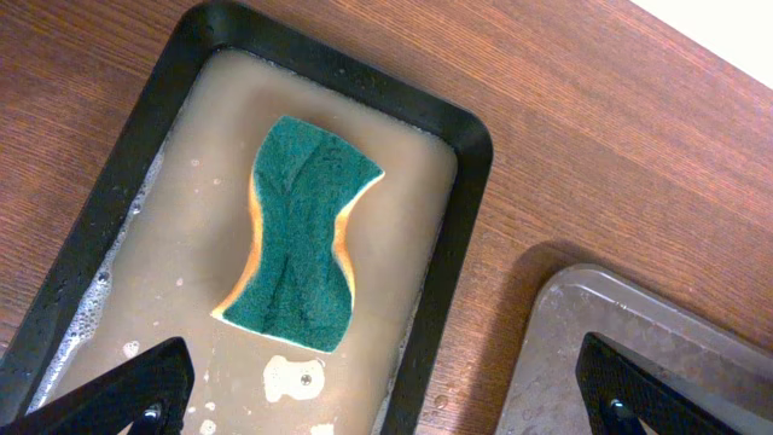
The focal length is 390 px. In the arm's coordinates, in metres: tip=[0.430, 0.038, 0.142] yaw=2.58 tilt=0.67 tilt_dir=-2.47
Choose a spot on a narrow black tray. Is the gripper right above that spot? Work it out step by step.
Narrow black tray: pixel (465, 133)
Spot straight below the gripper: (325, 318)
Gap right in the picture ≈ 0.085 m
Gap up in the picture ≈ 0.116 m
Picture right, in the arm's axes = (cos(yaw), sin(yaw)) = (cos(2.58), sin(2.58)) = (-0.846, 0.533)
Picture up, in the arm's axes = (-sin(yaw), cos(yaw)) = (-0.533, -0.846)
Move = gap right × picture right + gap up × picture up = 0.085 × (-0.846, 0.533) + 0.116 × (-0.533, -0.846) = (-0.134, -0.053) m
Goal = tip + move = (0.430, 0.038) + (-0.134, -0.053) = (0.296, -0.015) m
Length of the move = √((-0.134)² + (-0.053)²) = 0.144 m
Lined up (within 0.02 m)? 0.144 ≥ 0.02, so no
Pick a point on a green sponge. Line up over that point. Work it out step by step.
Green sponge: pixel (296, 236)
Spot straight below the gripper: (325, 318)
Gap right in the picture ≈ -0.018 m
Gap up in the picture ≈ 0.043 m
Picture right, in the arm's axes = (cos(yaw), sin(yaw)) = (cos(2.58), sin(2.58)) = (-0.846, 0.533)
Picture up, in the arm's axes = (-sin(yaw), cos(yaw)) = (-0.533, -0.846)
Move = gap right × picture right + gap up × picture up = -0.018 × (-0.846, 0.533) + 0.043 × (-0.533, -0.846) = (-0.008, -0.046) m
Goal = tip + move = (0.430, 0.038) + (-0.008, -0.046) = (0.422, -0.008) m
Length of the move = √((-0.008)² + (-0.046)²) = 0.047 m
Lined up to begin with (within 0.02 m)? 0.047 ≥ 0.02, so no
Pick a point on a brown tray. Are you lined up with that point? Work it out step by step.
Brown tray: pixel (546, 376)
Spot straight below the gripper: (325, 318)
Gap right in the picture ≈ 0.159 m
Gap up in the picture ≈ -0.043 m
Picture right, in the arm's axes = (cos(yaw), sin(yaw)) = (cos(2.58), sin(2.58)) = (-0.846, 0.533)
Picture up, in the arm's axes = (-sin(yaw), cos(yaw)) = (-0.533, -0.846)
Move = gap right × picture right + gap up × picture up = 0.159 × (-0.846, 0.533) + (-0.043) × (-0.533, -0.846) = (-0.112, 0.121) m
Goal = tip + move = (0.430, 0.038) + (-0.112, 0.121) = (0.318, 0.159) m
Length of the move = √((-0.112)² + 0.121²) = 0.165 m
Lined up (within 0.02 m)? 0.165 ≥ 0.02, so no
